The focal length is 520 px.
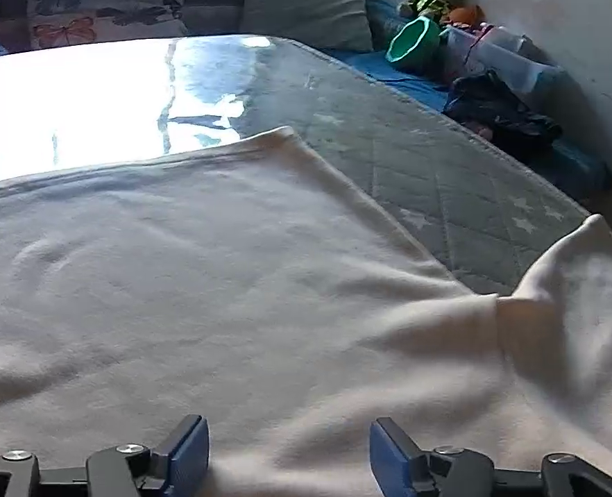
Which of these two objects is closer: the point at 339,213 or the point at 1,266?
the point at 1,266

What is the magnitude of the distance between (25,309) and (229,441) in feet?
0.343

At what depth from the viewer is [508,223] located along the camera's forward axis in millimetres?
367

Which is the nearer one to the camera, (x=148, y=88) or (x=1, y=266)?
(x=1, y=266)

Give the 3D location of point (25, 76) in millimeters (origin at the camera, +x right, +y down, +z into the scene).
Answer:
(-271, -176, 431)

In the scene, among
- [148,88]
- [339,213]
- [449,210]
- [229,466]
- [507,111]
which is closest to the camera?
[229,466]

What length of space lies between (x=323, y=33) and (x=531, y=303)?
81.60 inches

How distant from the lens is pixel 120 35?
1.643 metres

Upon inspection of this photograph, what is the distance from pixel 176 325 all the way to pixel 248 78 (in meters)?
0.378

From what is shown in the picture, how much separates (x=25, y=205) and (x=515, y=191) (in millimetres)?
377

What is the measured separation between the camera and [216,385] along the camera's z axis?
0.606 feet

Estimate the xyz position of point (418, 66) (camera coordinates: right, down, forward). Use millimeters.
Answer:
(455, -739, 1959)

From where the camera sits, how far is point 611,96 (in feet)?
5.427

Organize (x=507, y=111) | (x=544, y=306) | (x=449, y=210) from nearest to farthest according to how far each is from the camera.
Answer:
1. (x=544, y=306)
2. (x=449, y=210)
3. (x=507, y=111)

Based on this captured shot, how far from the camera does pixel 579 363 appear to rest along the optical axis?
239 millimetres

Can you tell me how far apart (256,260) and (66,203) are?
11.1 centimetres

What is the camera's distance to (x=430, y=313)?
0.773ft

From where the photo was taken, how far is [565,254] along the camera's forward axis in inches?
13.00

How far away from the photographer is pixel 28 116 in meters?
0.356

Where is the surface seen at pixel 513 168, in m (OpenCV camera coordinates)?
(0.202, -0.082, 0.472)

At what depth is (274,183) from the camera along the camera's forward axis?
31.8 centimetres

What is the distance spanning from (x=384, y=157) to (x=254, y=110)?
12.1 cm

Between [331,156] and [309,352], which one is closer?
[309,352]
